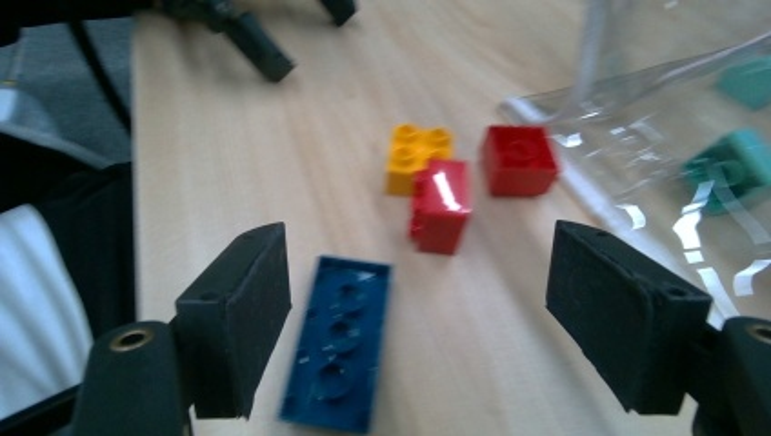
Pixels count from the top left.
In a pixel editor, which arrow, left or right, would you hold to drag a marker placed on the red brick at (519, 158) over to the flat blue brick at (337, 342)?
left
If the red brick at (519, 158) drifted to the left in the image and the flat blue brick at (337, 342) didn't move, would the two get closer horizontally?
yes
